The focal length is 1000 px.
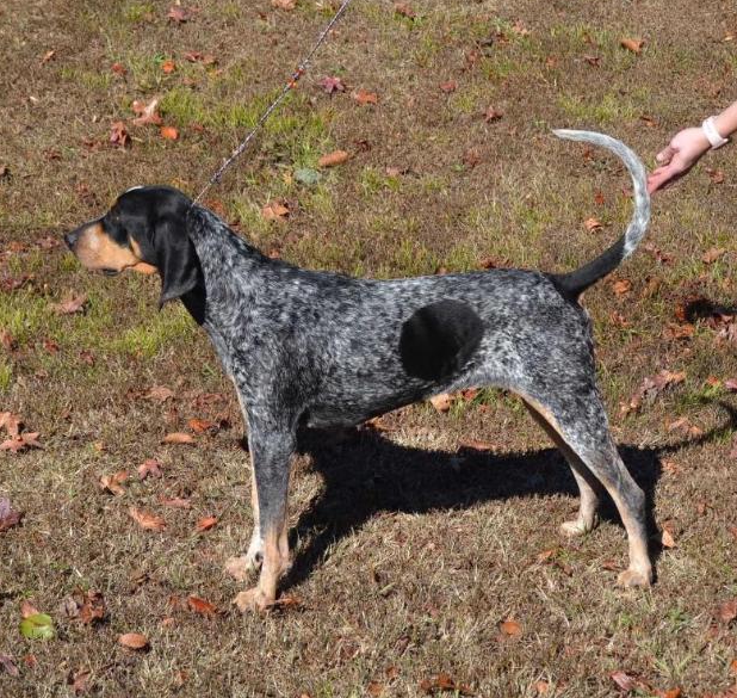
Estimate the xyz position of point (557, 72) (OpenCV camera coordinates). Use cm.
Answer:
(232, -339, 1223)

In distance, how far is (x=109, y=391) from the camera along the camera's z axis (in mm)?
7328

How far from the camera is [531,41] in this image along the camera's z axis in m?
12.8

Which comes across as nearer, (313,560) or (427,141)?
(313,560)

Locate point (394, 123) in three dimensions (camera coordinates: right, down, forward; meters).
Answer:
(0.29, -2.53, 11.21)

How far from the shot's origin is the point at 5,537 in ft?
19.4

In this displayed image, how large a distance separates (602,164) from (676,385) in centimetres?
393

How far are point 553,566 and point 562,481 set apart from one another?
35.2 inches

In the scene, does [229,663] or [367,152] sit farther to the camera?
[367,152]

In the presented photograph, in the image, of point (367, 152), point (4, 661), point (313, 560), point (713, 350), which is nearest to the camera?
point (4, 661)

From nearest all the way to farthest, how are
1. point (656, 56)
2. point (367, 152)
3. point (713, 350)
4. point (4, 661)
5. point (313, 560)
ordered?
1. point (4, 661)
2. point (313, 560)
3. point (713, 350)
4. point (367, 152)
5. point (656, 56)

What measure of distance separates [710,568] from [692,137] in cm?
246

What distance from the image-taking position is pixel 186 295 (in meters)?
5.35

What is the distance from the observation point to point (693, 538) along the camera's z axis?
6.01 meters

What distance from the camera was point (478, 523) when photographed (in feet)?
20.4

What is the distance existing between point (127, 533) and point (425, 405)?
7.99 ft

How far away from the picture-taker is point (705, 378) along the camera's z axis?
24.8 ft

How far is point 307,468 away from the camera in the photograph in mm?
6742

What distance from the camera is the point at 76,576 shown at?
562cm

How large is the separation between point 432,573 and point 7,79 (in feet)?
29.3

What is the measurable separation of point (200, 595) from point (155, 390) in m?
2.21

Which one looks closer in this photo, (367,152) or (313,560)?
(313,560)

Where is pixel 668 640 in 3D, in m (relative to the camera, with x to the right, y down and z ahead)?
(1.58, 1.53, 5.24)
